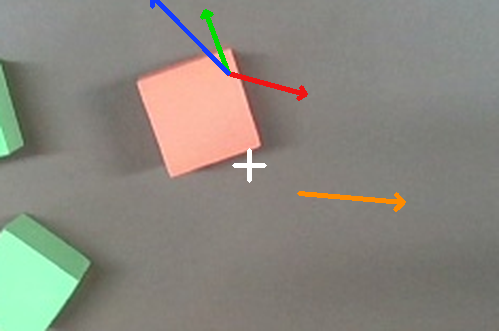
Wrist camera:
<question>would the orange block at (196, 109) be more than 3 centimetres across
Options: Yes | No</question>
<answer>Yes</answer>
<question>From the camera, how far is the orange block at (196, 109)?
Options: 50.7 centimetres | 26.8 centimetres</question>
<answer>50.7 centimetres</answer>
